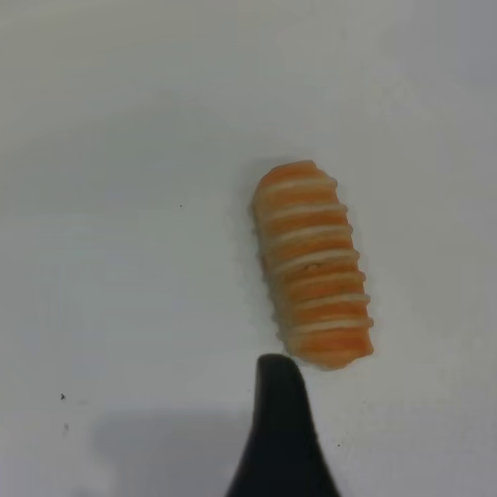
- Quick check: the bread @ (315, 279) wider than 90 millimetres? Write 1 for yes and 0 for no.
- 0
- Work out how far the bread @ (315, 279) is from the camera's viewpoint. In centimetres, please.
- 42.1 centimetres
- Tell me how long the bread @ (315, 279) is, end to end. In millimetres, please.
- 146 millimetres
